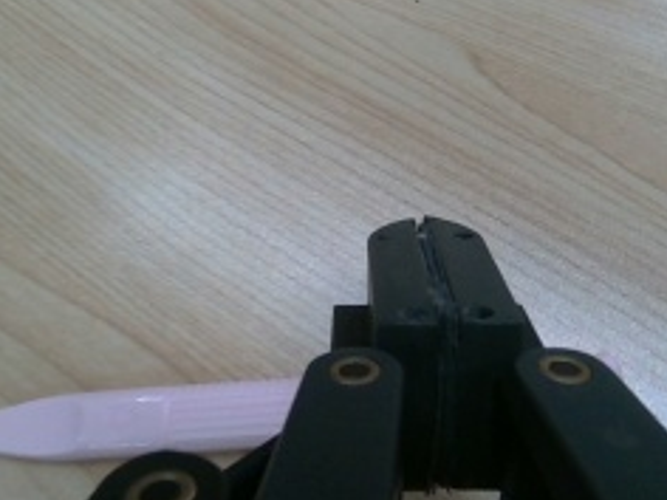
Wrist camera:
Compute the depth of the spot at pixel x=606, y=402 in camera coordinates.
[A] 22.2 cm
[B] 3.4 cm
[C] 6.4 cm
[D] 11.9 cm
C

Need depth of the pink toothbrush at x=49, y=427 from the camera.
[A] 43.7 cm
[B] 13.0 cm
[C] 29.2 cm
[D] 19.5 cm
B

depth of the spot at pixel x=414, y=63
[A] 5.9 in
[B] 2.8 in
A

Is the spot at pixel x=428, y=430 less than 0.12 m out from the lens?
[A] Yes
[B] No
A

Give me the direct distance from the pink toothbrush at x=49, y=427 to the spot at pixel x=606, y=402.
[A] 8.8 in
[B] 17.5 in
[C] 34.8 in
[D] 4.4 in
D

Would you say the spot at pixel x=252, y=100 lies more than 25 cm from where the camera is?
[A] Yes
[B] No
B

